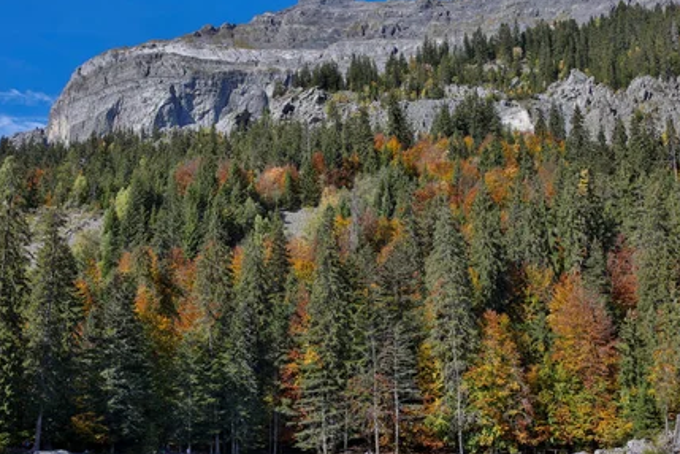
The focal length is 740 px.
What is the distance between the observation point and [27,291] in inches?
2379

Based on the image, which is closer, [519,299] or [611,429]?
[611,429]

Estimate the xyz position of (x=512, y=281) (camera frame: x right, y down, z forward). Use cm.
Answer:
(1716, 546, 7420)

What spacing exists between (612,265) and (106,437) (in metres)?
53.9

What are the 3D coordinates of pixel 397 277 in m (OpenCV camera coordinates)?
(5.26, 4.63, 68.60)

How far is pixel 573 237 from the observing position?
79.2 meters

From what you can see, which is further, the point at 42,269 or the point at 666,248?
the point at 666,248

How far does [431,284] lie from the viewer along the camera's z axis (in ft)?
224

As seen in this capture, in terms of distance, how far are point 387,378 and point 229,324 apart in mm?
16515

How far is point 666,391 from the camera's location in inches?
2393

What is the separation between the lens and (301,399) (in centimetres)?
6325

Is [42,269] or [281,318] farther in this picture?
[281,318]

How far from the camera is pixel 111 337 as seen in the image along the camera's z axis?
2399 inches

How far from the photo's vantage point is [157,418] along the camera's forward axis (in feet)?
205

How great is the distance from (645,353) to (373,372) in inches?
947

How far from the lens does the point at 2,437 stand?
1993 inches

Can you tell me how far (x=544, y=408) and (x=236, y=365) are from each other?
2668cm

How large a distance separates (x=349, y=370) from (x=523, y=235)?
27.4 m

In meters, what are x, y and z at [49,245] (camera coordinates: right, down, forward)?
(-23.58, 1.49, 59.59)

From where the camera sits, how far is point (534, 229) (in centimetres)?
7914

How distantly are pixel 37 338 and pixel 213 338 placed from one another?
15.8 meters
